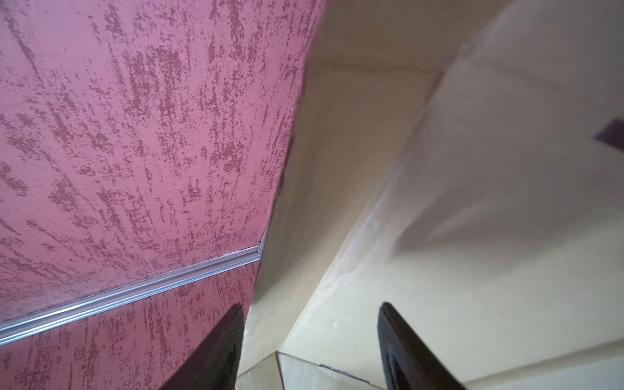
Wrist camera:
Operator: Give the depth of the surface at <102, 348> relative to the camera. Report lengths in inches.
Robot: 19.8 in
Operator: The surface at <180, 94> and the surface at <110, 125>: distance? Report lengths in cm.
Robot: 8.1 cm
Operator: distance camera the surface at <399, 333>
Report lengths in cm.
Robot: 7.3 cm
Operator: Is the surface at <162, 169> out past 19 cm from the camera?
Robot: yes
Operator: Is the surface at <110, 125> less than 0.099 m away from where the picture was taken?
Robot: no
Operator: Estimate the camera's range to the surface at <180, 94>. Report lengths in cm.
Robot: 24.5 cm
